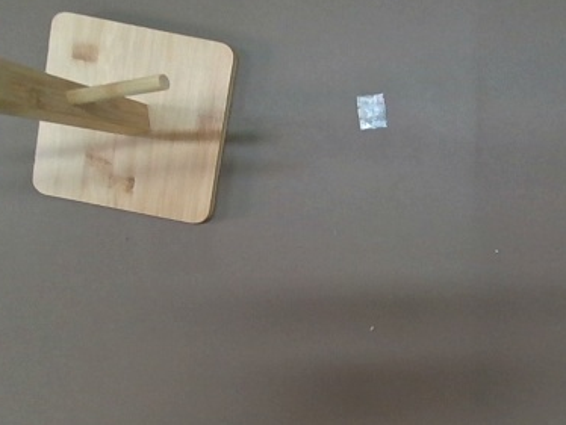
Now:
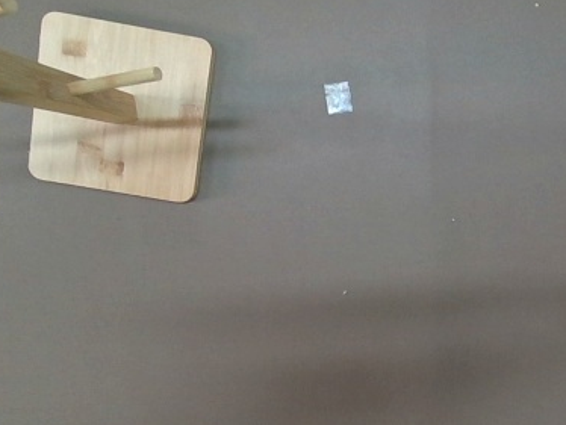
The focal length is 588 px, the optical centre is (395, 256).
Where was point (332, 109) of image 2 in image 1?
[364, 124]
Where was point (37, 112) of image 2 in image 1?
[39, 122]
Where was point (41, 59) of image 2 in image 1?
[49, 64]
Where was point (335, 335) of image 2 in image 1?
[359, 375]
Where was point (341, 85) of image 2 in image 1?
[375, 97]
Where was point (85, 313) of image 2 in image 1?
[88, 341]
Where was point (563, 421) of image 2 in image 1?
out of view
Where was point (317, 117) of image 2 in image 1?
[347, 132]
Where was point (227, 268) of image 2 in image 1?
[243, 297]
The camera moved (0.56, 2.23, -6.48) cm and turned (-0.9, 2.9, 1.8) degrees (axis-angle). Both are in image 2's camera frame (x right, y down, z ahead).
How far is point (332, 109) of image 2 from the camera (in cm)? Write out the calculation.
Same point in image 1: (364, 124)
Lens distortion: small
Without the rotation = (364, 124) rotated by (0.9, -2.9, -1.8) degrees = (330, 115)
Parallax in y = 115 − 109 = 6 px, too small to triangulate
Estimated depth ≈ 58.2 cm
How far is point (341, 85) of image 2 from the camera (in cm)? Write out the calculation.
Same point in image 1: (375, 97)
Lens distortion: small
Without the rotation = (375, 97) rotated by (0.9, -2.9, -1.8) degrees = (340, 88)
Parallax in y = 88 − 85 = 3 px, too small to triangulate
Estimated depth ≈ 57.9 cm
